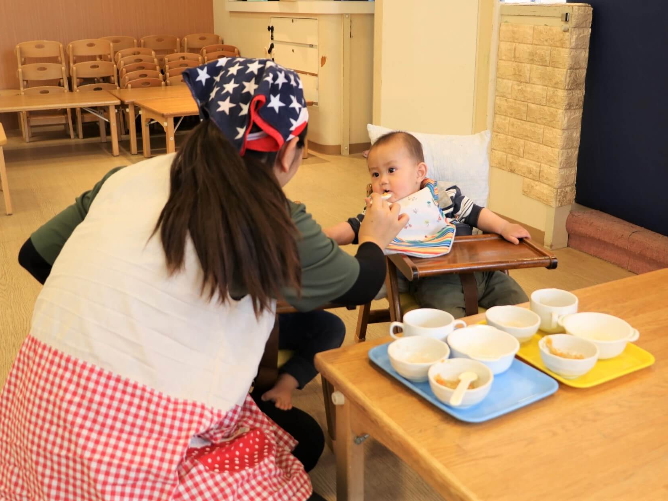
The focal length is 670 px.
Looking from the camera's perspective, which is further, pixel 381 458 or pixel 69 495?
pixel 381 458

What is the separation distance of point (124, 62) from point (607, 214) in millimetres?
5175

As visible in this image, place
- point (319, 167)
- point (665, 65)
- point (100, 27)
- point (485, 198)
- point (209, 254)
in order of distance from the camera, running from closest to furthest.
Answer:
point (209, 254)
point (485, 198)
point (665, 65)
point (319, 167)
point (100, 27)

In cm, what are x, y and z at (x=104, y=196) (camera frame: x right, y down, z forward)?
(-45, -11, 133)

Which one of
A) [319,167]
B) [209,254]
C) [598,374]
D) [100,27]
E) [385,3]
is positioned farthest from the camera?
[100,27]

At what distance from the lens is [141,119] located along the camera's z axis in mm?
5758

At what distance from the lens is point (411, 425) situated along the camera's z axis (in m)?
1.21

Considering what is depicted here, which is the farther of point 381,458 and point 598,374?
point 381,458

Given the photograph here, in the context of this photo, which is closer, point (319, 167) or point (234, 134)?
point (234, 134)

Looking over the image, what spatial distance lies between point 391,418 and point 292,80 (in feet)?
2.13

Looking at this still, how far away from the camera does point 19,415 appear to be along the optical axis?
4.14 feet

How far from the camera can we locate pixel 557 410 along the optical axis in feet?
4.10

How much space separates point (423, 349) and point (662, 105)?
249cm

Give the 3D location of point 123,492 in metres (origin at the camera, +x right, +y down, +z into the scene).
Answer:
(-0.37, 0.42, 1.18)

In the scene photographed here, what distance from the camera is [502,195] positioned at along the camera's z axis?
404 cm

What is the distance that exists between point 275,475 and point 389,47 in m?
3.93

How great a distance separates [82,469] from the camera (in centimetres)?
118

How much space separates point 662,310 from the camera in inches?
66.8

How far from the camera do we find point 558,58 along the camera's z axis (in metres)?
3.41

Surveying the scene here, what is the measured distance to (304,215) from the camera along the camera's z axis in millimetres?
1319

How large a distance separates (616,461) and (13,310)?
269 cm

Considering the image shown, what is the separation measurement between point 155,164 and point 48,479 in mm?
618

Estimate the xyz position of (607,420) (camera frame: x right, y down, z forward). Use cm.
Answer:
(51, 31, 122)
